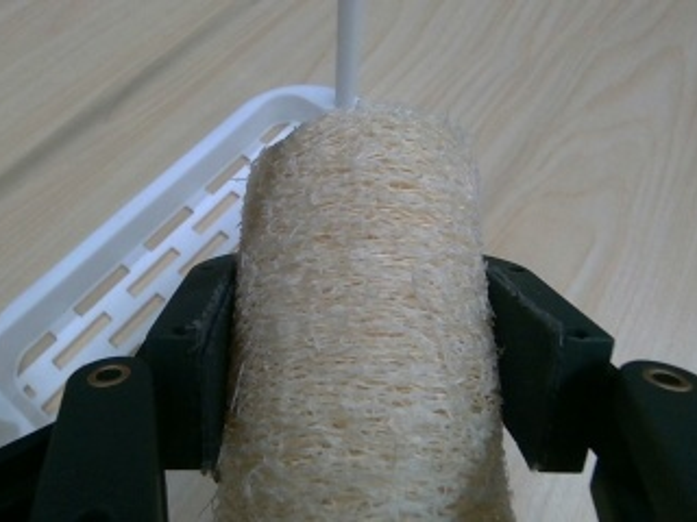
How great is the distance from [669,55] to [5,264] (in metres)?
0.303

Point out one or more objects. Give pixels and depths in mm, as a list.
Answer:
- white tray (86, 316): 152 mm
- loofah roll (358, 316): 61 mm

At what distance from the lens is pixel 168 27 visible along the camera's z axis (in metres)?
0.226

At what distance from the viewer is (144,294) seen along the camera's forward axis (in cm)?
15.8

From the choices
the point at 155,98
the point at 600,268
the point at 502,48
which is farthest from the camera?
the point at 502,48

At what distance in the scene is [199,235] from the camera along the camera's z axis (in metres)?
0.170

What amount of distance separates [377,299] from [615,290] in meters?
0.142

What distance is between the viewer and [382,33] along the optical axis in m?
0.232

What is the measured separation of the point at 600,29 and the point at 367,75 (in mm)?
122

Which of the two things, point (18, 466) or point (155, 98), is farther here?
point (155, 98)

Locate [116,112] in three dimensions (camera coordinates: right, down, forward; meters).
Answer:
(-0.101, -0.065, 0.198)

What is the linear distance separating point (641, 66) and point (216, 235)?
21.1cm

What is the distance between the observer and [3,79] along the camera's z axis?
0.670 feet

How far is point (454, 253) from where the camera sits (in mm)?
69

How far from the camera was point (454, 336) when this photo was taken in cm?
6.3

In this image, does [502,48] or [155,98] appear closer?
[155,98]

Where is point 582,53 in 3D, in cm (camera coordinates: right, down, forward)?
(11.1, -9.9, 23.2)

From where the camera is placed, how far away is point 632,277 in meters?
0.175
